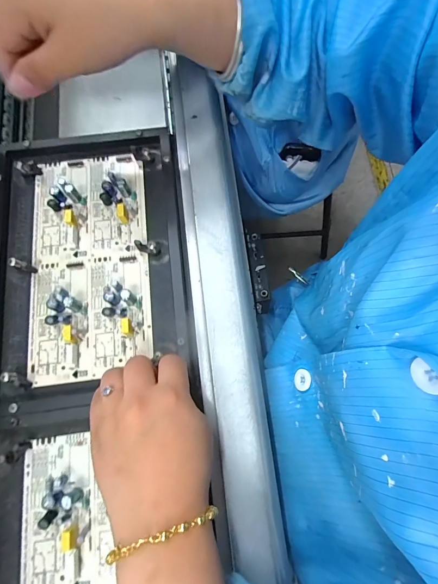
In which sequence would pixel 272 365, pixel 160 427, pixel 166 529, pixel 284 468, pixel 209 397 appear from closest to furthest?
pixel 166 529
pixel 160 427
pixel 209 397
pixel 284 468
pixel 272 365

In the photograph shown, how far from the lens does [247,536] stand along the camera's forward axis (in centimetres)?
20.1

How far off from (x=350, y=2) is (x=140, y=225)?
236 mm

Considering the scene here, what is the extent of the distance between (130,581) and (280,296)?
375mm

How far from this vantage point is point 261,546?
0.199m

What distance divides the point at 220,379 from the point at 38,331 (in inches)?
6.47

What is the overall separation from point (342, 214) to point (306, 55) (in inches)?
40.04

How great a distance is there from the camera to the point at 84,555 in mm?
218

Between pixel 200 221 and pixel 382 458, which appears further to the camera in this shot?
pixel 200 221

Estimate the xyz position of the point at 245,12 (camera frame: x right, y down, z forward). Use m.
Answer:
(0.019, -0.185, 0.223)

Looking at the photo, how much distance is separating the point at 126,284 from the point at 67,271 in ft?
0.186

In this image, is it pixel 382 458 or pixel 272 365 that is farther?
pixel 272 365

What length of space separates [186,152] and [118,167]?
0.070m

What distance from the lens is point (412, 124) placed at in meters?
0.240

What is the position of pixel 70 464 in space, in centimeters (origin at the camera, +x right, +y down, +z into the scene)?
(-11.6, 13.7, 23.9)

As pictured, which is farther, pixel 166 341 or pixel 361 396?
pixel 166 341

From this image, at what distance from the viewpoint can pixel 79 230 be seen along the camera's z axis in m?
0.306

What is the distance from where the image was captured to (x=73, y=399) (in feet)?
0.808

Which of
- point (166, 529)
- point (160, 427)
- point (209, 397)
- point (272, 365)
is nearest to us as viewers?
point (166, 529)

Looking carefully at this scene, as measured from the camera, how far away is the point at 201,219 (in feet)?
0.945

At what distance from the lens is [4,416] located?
246 mm

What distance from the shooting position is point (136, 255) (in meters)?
0.293

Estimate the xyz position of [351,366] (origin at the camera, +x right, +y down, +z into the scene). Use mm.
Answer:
(86, 48, 188)
